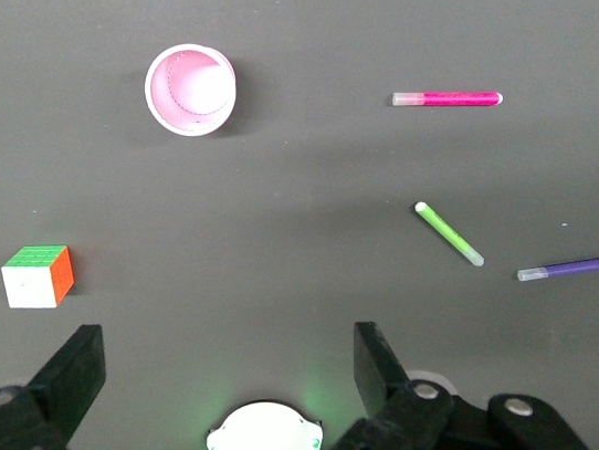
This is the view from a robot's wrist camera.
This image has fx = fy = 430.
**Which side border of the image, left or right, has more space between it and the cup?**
right

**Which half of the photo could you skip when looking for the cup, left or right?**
right

